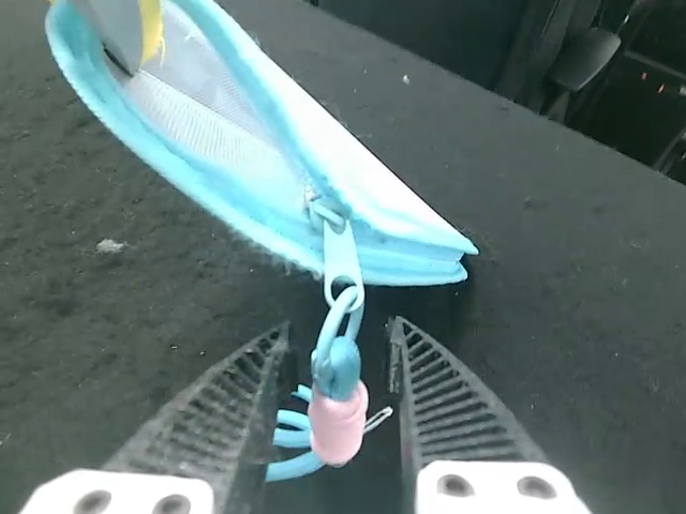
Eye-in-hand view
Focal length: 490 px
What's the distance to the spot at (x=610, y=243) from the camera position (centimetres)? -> 31.3 centimetres
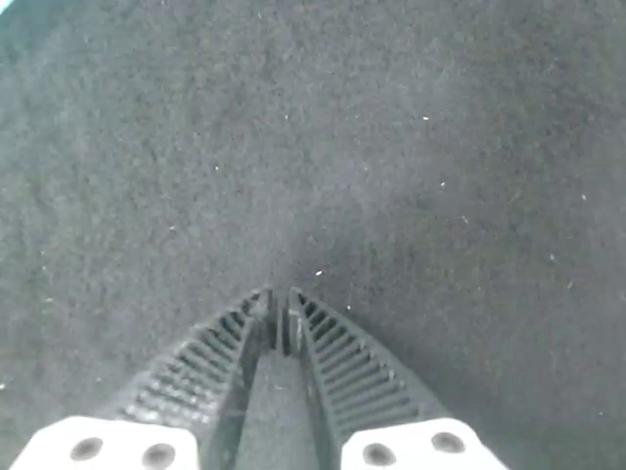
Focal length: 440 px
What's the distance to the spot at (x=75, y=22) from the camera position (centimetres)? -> 14.5 centimetres
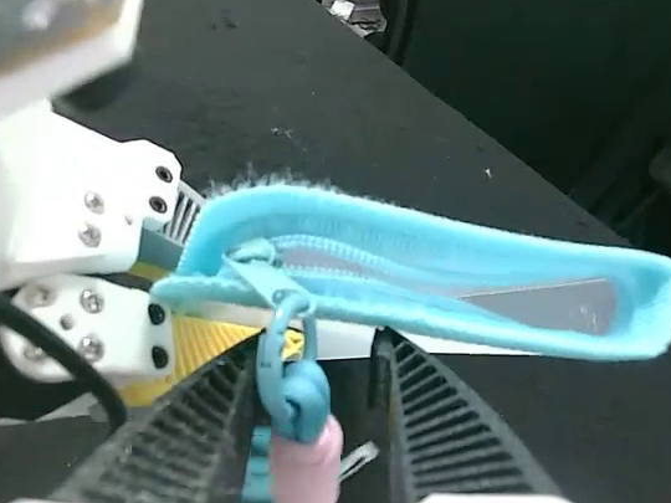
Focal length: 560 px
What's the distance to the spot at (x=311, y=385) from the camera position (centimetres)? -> 11.6 centimetres
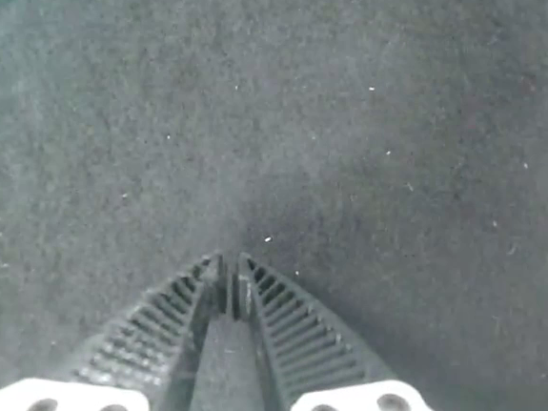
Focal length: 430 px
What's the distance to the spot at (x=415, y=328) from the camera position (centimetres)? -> 12.7 centimetres
